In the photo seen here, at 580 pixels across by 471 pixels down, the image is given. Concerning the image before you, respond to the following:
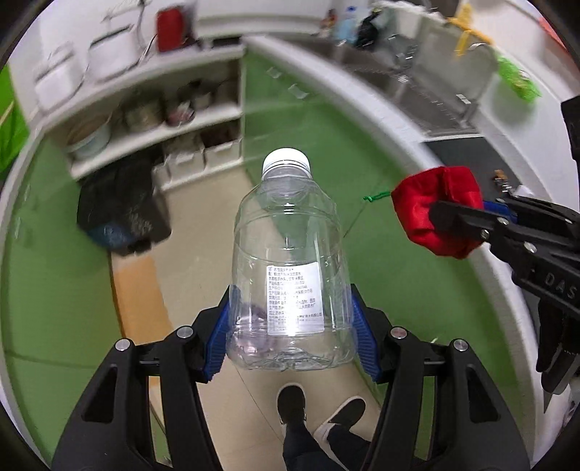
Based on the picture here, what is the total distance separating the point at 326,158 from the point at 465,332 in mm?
497

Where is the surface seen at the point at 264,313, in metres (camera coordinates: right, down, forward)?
(-0.009, 0.029, 0.077)

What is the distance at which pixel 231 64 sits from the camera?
92.1cm

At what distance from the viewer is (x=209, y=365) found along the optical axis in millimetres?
65

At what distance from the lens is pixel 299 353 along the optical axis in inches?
3.04

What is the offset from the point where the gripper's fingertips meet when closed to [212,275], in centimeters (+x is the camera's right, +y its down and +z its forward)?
(-36.2, 15.8, 86.0)

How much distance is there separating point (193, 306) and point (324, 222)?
98.1 centimetres

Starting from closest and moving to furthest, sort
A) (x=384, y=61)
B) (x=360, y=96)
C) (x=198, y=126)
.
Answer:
(x=360, y=96), (x=384, y=61), (x=198, y=126)

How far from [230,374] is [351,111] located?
992 mm

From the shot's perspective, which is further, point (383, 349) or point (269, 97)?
point (269, 97)

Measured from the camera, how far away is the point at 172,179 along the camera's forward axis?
110.3 centimetres

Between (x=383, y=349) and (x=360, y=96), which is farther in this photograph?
(x=360, y=96)

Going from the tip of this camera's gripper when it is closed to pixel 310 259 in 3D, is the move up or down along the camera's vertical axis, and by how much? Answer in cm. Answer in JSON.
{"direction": "up", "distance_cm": 2.5}

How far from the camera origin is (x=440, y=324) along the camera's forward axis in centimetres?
34.8

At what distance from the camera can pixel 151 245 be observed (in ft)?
3.333

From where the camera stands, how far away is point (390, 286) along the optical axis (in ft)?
1.565

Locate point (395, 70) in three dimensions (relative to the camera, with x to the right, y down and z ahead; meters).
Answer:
(0.384, -0.592, 0.576)

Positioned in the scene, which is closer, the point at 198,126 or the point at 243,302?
the point at 243,302

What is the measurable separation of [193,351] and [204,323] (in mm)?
15

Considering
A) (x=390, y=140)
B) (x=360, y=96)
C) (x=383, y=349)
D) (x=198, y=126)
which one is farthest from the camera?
(x=198, y=126)

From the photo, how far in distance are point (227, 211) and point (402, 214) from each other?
1121 millimetres

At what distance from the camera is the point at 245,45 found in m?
0.623

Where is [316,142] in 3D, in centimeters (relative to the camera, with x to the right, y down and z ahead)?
(6.8, -23.4, 53.0)

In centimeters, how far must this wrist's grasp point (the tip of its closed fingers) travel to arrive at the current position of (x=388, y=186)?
32.6

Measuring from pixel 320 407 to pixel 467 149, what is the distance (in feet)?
3.432

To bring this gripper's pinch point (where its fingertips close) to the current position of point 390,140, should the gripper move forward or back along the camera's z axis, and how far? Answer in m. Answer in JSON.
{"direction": "forward", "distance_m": 0.184}

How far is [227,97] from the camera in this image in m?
1.027
